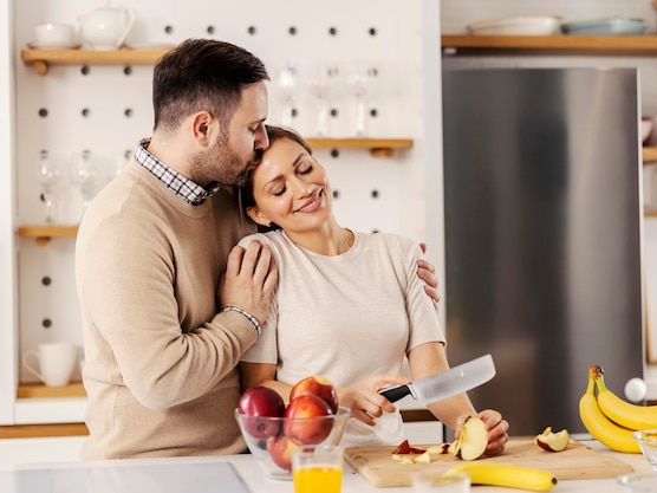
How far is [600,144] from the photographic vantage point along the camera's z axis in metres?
3.39

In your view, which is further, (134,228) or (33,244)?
(33,244)

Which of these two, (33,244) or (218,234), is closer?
(218,234)

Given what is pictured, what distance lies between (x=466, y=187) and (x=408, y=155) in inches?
13.7

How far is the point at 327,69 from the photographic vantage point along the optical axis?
3.54m

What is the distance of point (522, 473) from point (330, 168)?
231cm

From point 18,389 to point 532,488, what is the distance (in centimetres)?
224

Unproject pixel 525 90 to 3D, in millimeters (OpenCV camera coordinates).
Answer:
(653, -518, 3345)

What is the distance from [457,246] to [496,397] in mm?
516

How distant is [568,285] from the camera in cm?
336

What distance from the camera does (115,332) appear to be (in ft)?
6.00

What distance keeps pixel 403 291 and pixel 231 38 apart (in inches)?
71.2

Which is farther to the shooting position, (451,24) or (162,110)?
(451,24)

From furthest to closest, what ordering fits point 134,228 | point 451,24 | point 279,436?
point 451,24
point 134,228
point 279,436

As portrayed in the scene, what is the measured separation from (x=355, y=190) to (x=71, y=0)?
1.22 m

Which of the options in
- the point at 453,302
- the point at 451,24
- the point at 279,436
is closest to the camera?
the point at 279,436

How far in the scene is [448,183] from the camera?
11.0 ft

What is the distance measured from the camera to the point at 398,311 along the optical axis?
6.98 ft

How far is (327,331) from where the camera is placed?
205 cm

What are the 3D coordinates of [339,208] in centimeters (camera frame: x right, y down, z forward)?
(4, -14, 373)

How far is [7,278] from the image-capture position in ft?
10.8

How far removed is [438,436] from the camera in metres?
3.29

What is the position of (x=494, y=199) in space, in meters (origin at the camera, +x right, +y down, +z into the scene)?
(0.55, -0.16, 3.32)
